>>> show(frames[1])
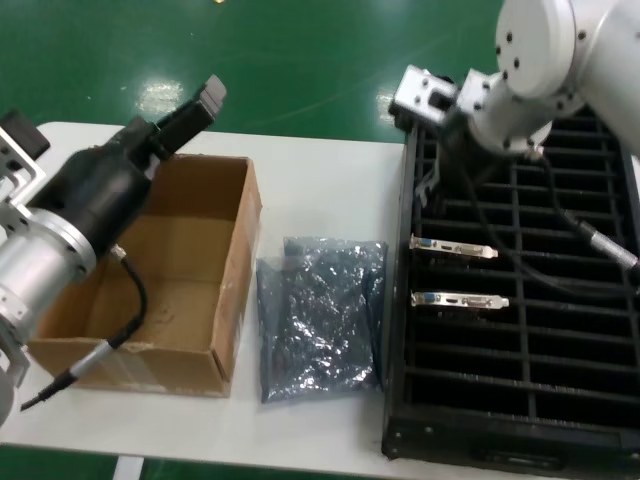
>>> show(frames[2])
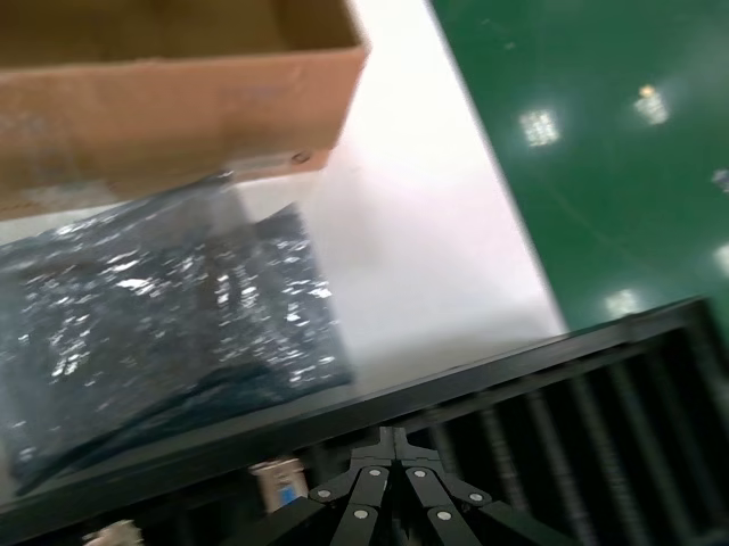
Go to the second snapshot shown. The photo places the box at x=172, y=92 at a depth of 11.2 inches.
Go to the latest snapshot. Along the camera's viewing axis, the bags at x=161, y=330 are 12.7 inches out.
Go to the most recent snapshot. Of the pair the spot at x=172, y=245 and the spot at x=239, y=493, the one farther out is the spot at x=172, y=245.
